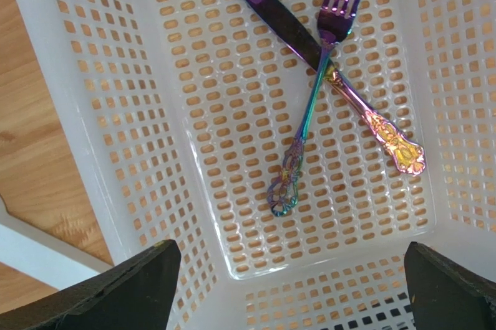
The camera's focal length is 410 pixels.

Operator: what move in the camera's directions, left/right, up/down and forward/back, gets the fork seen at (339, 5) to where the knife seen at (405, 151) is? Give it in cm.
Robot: 5.7 cm right, 10.4 cm down and 3.2 cm forward
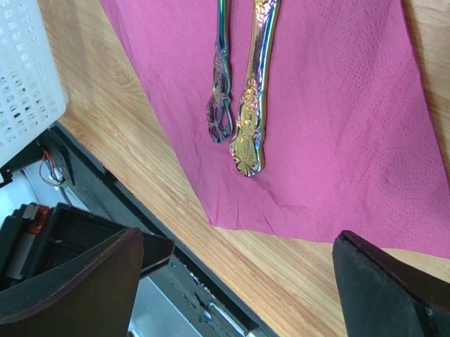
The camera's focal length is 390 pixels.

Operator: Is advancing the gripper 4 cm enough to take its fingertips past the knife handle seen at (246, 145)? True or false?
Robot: false
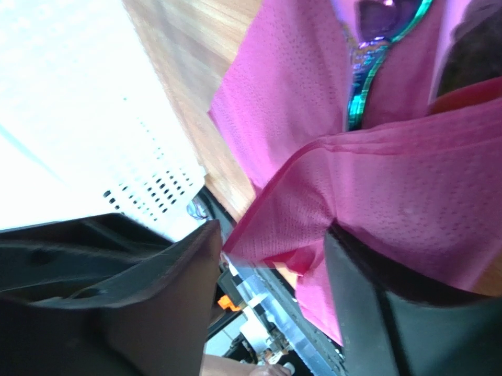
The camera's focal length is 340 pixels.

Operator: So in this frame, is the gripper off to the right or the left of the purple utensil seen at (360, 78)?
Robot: left
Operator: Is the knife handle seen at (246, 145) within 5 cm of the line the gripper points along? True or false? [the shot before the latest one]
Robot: true
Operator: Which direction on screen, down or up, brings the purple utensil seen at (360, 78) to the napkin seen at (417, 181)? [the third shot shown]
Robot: down
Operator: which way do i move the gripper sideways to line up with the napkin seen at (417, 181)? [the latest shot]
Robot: right
